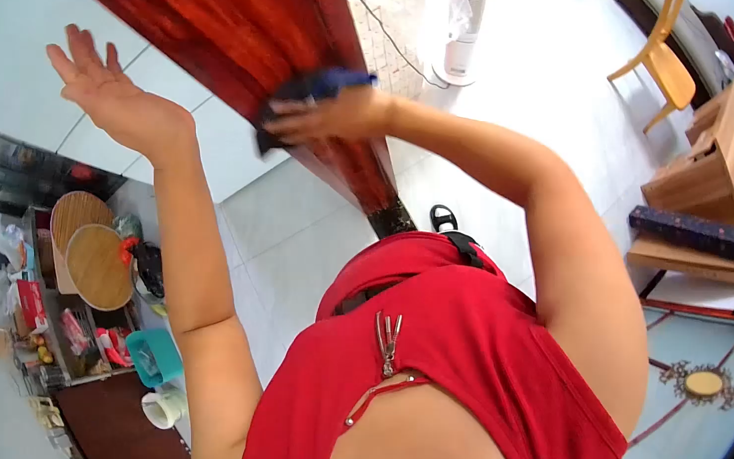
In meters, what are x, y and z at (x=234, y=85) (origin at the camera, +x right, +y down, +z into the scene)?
(-0.150, -0.162, 0.294)

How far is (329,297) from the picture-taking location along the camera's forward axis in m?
0.457

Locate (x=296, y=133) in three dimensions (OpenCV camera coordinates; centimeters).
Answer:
(-9.9, -13.5, 40.7)

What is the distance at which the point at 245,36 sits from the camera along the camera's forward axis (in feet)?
0.774

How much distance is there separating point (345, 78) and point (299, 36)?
81 millimetres

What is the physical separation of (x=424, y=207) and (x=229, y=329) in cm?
123.5

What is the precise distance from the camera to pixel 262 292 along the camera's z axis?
1459mm

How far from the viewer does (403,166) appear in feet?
4.784

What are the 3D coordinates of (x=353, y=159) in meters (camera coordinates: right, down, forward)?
(-0.033, -0.176, 0.756)

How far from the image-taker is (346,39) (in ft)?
1.038

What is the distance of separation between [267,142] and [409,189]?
1120 millimetres

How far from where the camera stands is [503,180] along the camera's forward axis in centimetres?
33.5

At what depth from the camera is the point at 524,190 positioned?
316 mm

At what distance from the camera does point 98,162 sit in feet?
2.620

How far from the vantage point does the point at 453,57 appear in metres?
1.345
